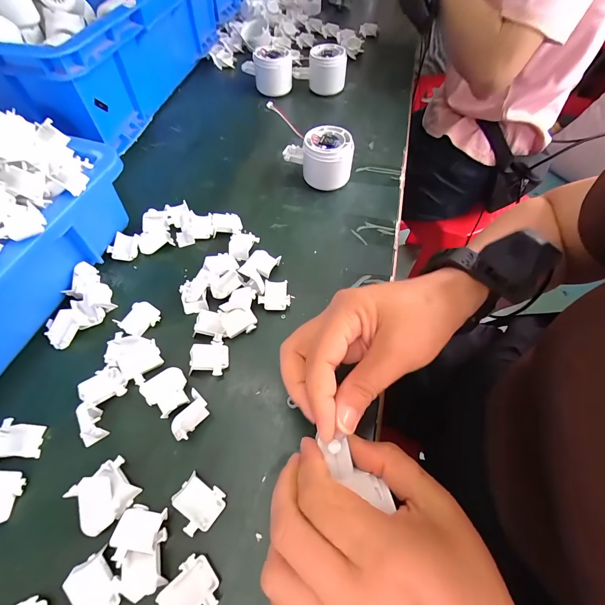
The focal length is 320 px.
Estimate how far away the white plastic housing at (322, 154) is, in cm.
38.3
